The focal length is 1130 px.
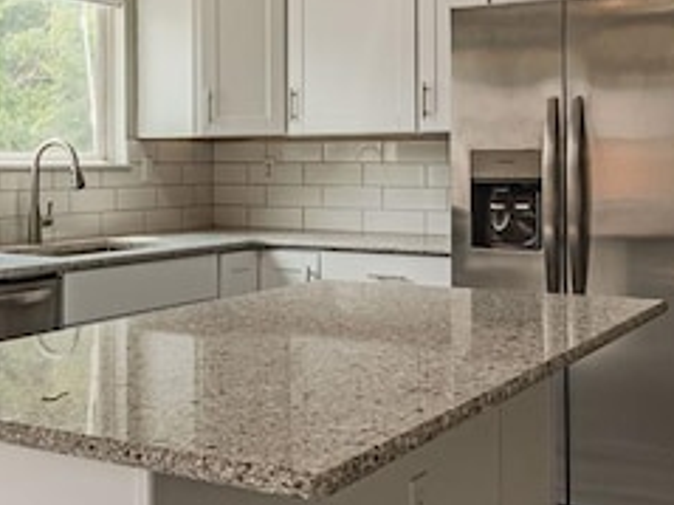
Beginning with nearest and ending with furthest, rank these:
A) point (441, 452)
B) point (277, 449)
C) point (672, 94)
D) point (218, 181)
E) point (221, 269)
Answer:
1. point (277, 449)
2. point (441, 452)
3. point (672, 94)
4. point (221, 269)
5. point (218, 181)

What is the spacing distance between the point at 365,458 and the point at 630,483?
2820 millimetres

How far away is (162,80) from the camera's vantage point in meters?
4.92

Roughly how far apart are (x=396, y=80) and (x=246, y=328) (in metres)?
2.68

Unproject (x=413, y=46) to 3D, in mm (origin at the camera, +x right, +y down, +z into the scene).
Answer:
(306, -845, 4653)

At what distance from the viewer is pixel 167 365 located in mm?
1798

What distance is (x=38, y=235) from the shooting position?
14.1 ft

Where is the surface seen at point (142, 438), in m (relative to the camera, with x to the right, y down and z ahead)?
(-0.23, 0.22, 1.32)

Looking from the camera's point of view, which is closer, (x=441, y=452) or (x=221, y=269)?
(x=441, y=452)

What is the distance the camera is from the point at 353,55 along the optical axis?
4.79 meters

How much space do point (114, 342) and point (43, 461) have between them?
57 cm

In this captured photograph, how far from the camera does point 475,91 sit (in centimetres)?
405

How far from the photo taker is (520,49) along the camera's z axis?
395 cm

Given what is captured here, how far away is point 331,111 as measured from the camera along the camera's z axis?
4866 mm

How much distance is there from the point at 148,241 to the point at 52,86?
76 centimetres

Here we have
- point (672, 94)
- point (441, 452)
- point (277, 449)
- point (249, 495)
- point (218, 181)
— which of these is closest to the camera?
point (277, 449)

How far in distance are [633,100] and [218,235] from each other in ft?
6.33

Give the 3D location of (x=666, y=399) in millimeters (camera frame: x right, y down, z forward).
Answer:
(1048, 465, 3812)

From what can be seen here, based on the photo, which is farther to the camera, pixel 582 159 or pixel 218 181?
pixel 218 181

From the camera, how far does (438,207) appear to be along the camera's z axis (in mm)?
5015

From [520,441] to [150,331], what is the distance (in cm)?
90

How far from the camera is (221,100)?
4902 millimetres

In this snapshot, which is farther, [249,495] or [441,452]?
[441,452]
